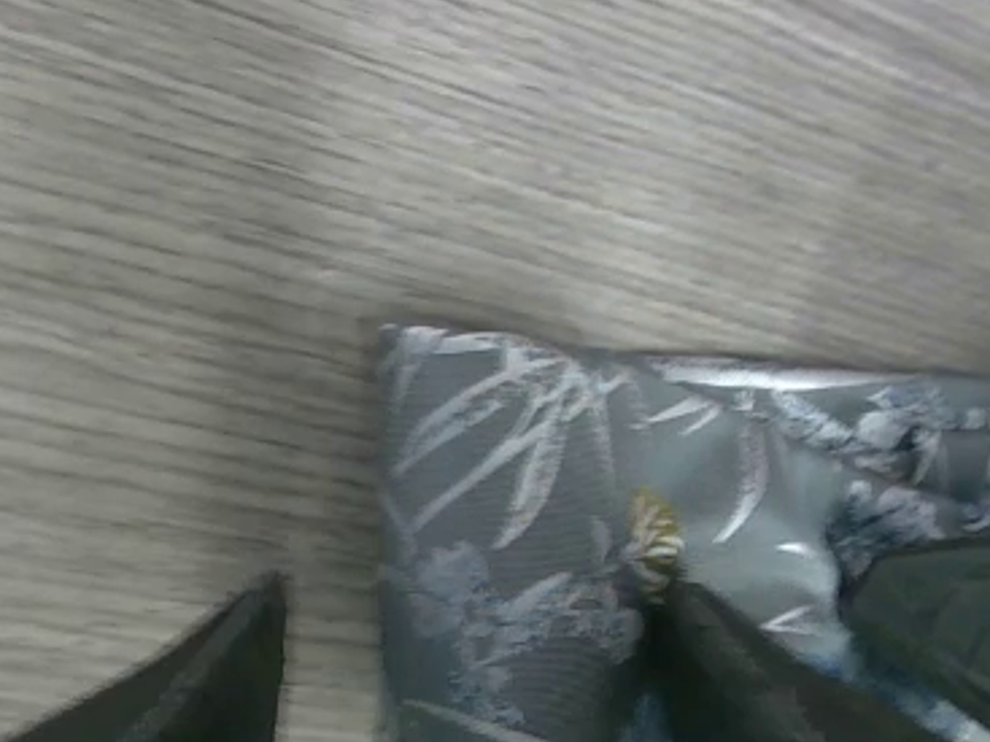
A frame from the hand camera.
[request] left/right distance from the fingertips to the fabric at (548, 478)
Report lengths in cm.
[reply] 0.9 to the right
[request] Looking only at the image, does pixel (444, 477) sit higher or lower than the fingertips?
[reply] higher
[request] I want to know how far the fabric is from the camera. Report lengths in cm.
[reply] 13.4
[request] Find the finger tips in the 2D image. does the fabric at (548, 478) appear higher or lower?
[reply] higher
